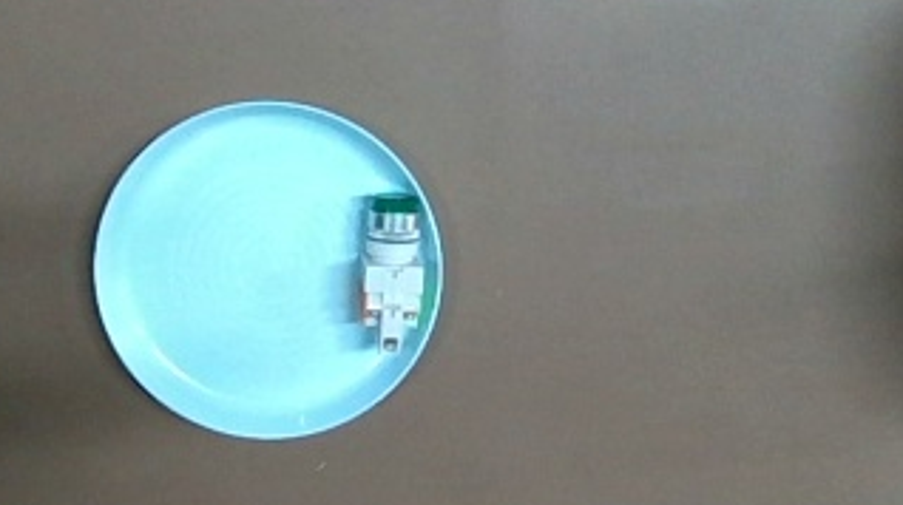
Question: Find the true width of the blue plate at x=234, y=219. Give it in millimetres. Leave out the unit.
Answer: 184

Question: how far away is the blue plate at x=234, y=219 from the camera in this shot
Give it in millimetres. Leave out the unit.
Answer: 592

